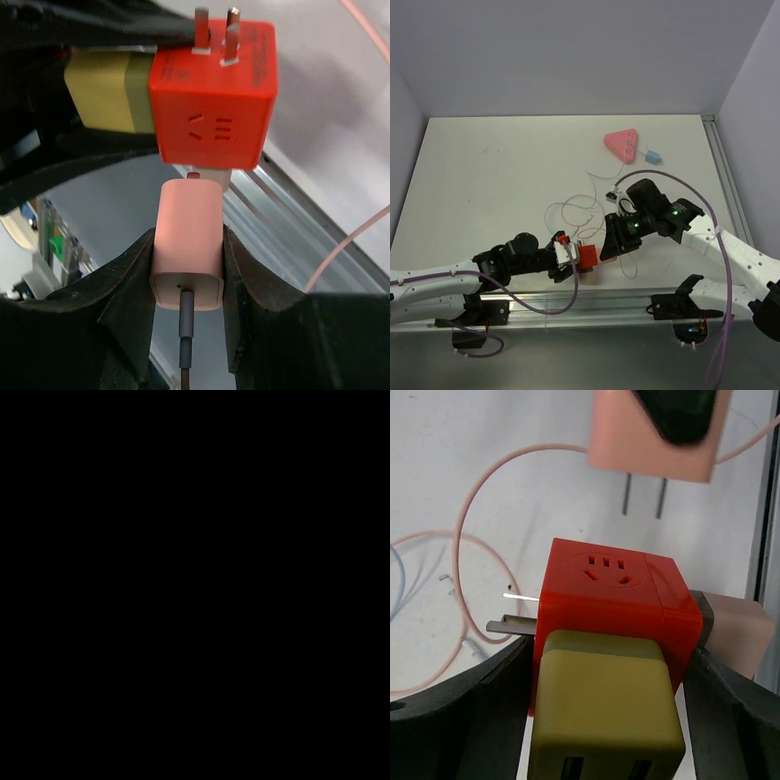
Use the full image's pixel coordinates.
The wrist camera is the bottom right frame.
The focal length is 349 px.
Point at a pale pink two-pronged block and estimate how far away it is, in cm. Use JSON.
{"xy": [653, 434], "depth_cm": 10.3}
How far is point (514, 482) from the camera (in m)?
0.32
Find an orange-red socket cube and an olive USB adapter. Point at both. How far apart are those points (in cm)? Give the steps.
Orange-red socket cube: at (609, 594), depth: about 12.5 cm
Olive USB adapter: at (604, 718), depth: about 9.1 cm
Difference in the image plane: about 3.4 cm
Depth difference = 12.5 - 9.1 = 3.4 cm
Straight-line distance = sqrt(difference in the image plane^2 + depth difference^2) = sqrt(3.4^2 + 3.4^2) = 4.8 cm
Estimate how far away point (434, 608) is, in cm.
28.8
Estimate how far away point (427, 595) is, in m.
0.29
